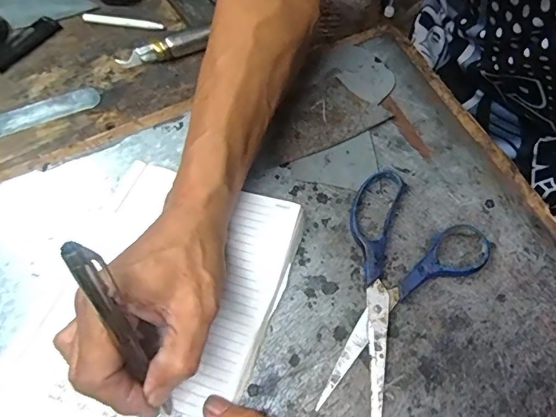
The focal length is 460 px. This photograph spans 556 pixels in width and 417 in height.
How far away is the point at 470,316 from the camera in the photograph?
32.2 cm

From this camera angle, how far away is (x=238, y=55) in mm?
334

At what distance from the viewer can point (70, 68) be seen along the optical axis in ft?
1.624

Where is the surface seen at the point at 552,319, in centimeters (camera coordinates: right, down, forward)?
(20.1, 8.1, 31.4)

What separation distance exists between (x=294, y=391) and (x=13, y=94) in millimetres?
392

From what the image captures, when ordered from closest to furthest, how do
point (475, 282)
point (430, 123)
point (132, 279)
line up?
point (132, 279)
point (475, 282)
point (430, 123)

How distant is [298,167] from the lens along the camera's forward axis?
0.387 m

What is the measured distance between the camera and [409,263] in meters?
0.343

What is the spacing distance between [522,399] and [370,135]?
0.230 metres

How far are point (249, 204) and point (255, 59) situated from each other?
4.34 inches

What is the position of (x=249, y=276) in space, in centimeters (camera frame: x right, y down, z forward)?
(-1.8, 4.9, 34.6)

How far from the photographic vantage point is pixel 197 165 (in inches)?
12.59

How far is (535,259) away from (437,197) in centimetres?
8.8

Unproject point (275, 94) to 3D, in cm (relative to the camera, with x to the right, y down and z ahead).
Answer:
(0.0, -8.9, 35.1)

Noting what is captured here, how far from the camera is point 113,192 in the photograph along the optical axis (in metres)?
0.393

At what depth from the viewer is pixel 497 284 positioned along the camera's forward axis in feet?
1.081

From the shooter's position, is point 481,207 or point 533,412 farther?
point 481,207

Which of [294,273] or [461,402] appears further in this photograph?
[294,273]

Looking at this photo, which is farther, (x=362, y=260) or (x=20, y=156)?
(x=20, y=156)

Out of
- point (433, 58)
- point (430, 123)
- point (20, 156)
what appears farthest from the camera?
point (433, 58)

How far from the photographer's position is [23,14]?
0.531 meters

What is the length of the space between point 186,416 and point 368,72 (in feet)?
1.035

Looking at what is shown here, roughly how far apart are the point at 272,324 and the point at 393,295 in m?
0.089
